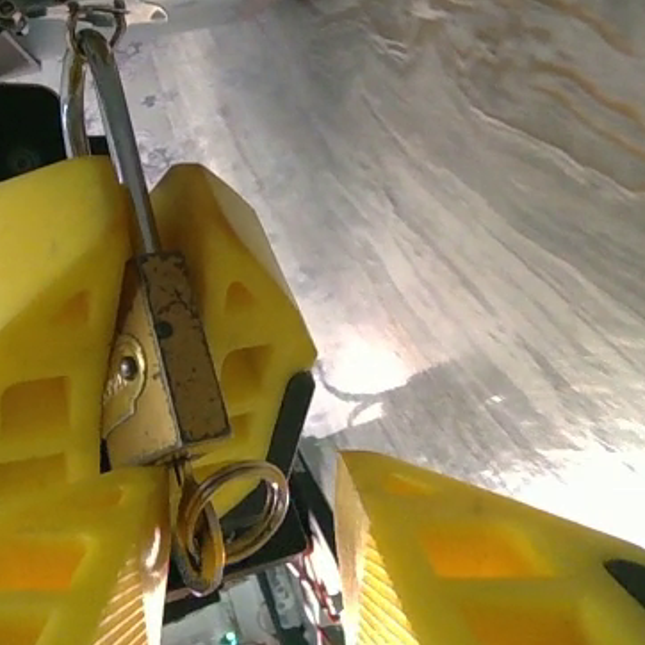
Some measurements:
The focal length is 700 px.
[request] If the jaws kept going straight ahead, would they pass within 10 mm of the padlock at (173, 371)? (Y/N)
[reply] N
